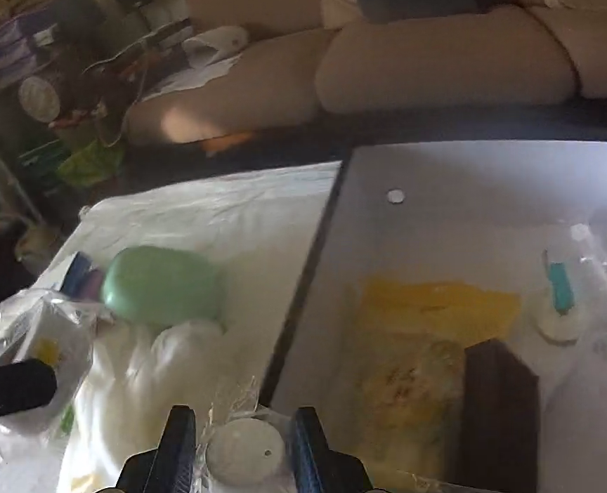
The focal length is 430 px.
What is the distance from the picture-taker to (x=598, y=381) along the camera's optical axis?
10.86 inches

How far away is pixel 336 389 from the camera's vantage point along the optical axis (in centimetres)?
31.2

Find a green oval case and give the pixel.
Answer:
(160, 286)

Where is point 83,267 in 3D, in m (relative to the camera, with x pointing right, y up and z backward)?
(-0.246, -0.020, -0.443)

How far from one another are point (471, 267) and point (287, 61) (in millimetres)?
915

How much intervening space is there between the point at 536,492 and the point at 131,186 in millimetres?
1468

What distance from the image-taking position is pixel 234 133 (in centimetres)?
113.8

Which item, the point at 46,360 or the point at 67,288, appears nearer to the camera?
the point at 46,360

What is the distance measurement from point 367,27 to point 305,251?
928 millimetres

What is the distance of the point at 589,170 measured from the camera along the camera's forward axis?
0.359 m

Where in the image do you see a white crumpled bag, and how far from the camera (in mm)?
(125, 399), 337 mm

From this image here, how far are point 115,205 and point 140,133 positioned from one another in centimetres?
57.5

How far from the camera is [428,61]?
91.9 centimetres

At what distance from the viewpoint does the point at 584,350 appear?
301 mm

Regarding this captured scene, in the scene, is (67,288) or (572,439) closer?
(572,439)

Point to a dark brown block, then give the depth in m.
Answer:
[497, 413], 0.224 m

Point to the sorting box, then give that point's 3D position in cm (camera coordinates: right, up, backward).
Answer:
(497, 174), at (19.5, 7.6, -39.9)

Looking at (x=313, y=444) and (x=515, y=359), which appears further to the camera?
(x=515, y=359)

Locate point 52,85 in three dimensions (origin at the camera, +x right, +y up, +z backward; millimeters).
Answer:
(-1022, 723, -1523)

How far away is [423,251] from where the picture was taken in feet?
1.429

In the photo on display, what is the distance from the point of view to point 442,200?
0.442 m

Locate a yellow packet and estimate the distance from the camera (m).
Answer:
(434, 307), 0.335 m

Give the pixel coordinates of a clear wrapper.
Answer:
(248, 458)
